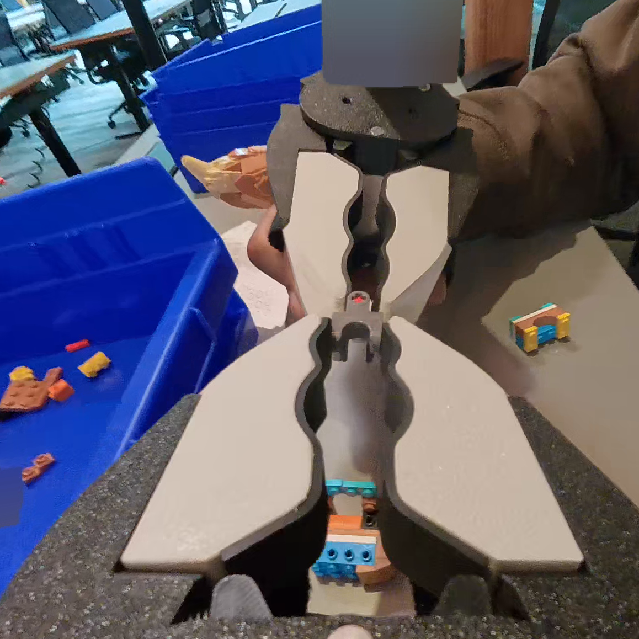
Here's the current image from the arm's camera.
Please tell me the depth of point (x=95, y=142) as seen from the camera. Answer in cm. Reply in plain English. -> From the viewpoint of this photo, point (x=95, y=142) is 420.3 centimetres away.
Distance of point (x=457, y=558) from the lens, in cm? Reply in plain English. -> From the lens, point (x=457, y=558) is about 6.1 centimetres away.
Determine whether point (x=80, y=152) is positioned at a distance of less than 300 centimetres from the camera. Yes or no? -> no
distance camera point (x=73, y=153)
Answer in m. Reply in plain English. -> In camera coordinates, point (x=73, y=153) has a depth of 4.138 metres.
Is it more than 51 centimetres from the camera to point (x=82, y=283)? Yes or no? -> no
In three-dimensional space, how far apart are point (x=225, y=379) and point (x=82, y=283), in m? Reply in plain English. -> Taking depth into account, point (x=225, y=379) and point (x=82, y=283) are 0.235 metres apart.
